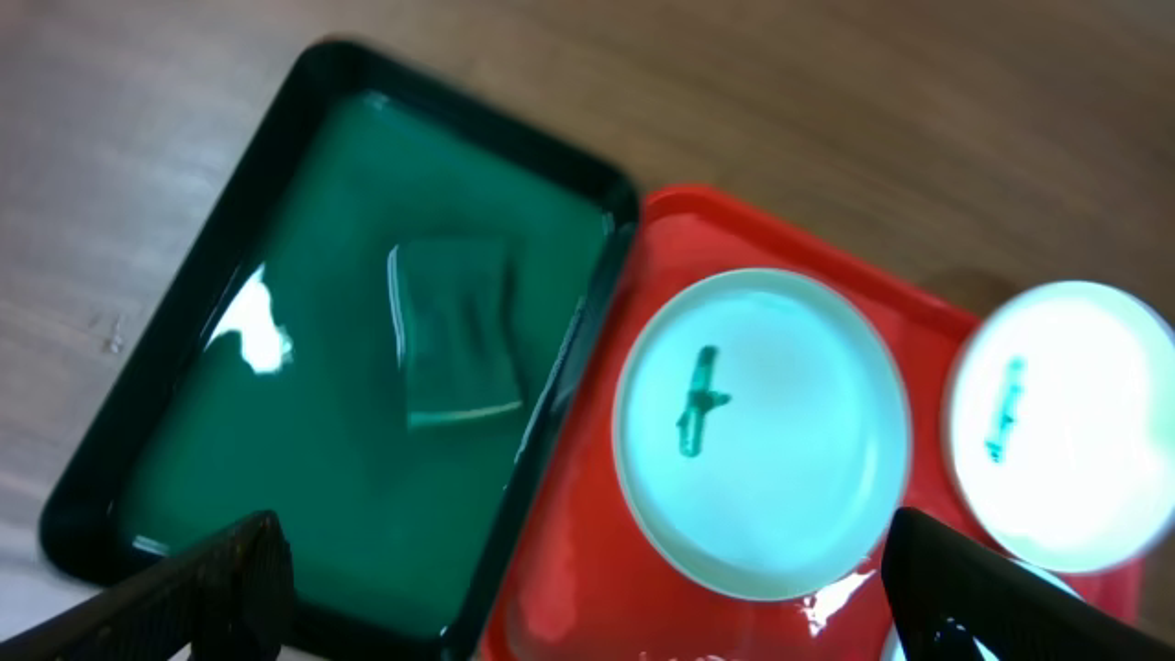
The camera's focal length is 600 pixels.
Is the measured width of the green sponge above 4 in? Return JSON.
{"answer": false}
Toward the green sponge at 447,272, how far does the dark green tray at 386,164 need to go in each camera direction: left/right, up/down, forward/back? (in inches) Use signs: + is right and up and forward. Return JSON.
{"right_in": 1.3, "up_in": -2.3, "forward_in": 0.0}
